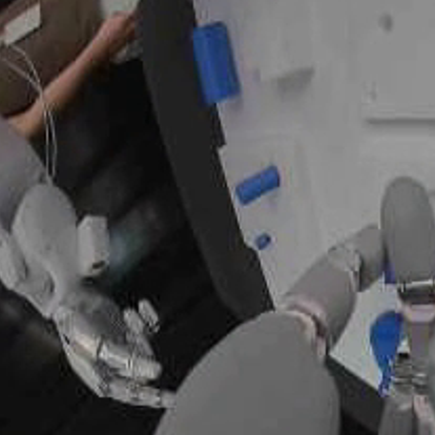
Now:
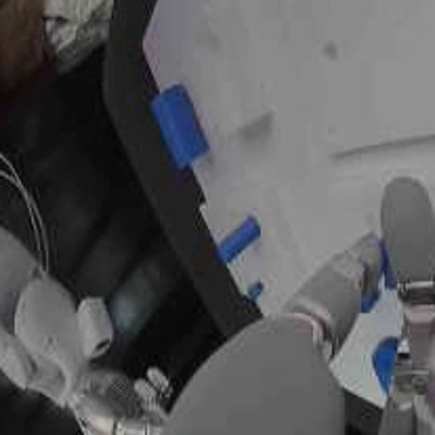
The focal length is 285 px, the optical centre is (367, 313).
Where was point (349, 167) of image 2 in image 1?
[382, 135]
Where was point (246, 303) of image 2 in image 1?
[249, 254]
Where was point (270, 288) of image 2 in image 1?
[277, 242]
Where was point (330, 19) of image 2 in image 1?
out of view
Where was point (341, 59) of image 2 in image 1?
[394, 33]
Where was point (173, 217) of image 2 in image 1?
[187, 157]
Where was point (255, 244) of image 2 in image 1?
[271, 194]
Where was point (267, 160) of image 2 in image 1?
[300, 114]
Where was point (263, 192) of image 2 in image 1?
[291, 143]
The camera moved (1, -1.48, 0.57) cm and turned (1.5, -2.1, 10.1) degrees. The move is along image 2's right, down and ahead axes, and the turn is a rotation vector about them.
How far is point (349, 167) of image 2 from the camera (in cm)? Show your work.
In image 1: (382, 135)
Lens distortion: too large to triangulate
Depth by eye ≈ 15.2 cm
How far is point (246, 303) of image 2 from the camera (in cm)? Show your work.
In image 1: (249, 254)
Lens distortion: too large to triangulate
Depth by eye ≈ 41.3 cm
